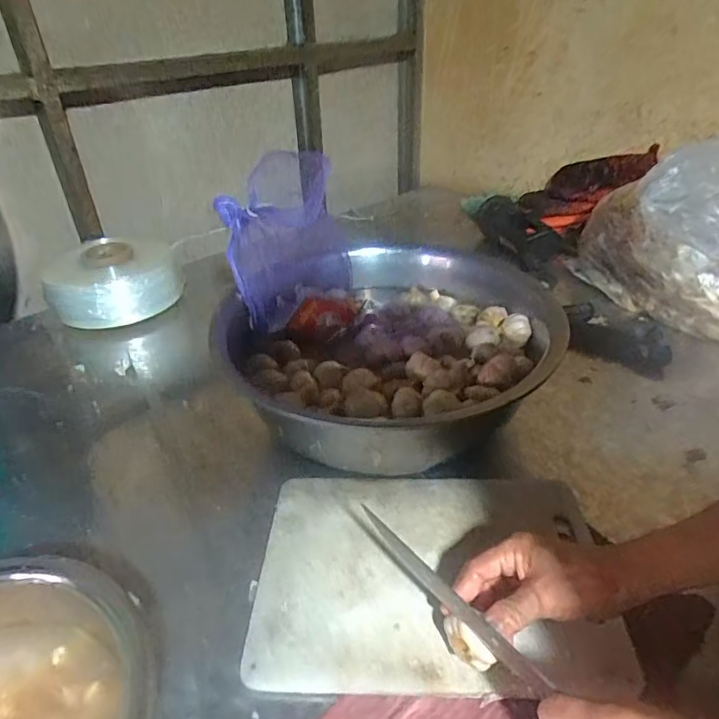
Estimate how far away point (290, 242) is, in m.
0.759
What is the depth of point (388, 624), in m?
0.518
